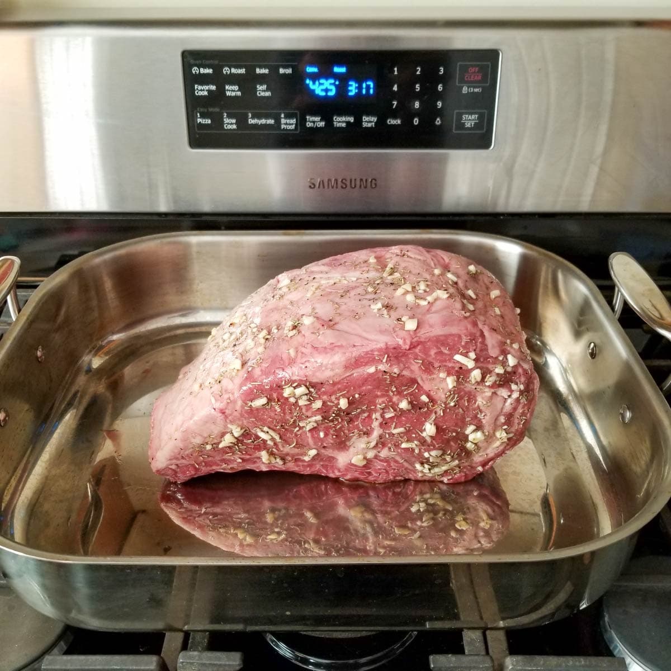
What's the distance to the black control panel at (x=341, y=100) from the camera position?
Approx. 0.813 metres
Between the black control panel at (x=341, y=100) and the point at (x=260, y=514), what's the distance?
Approx. 0.330 metres
Taking depth into account, what's the distance between the blue digital display at (x=341, y=81) and the marbled beef at (x=355, y=374)?
Approx. 0.250 metres
Distance of the blue digital display from the lens?
Approx. 0.808 metres
Give me the depth of the marbled beef at (x=355, y=374).
Approx. 0.704 metres
Distance of the point at (x=392, y=483) relative to the point at (x=379, y=71)?
Approx. 0.321 metres
Say the depth of the point at (x=303, y=327).
Approx. 0.714 metres
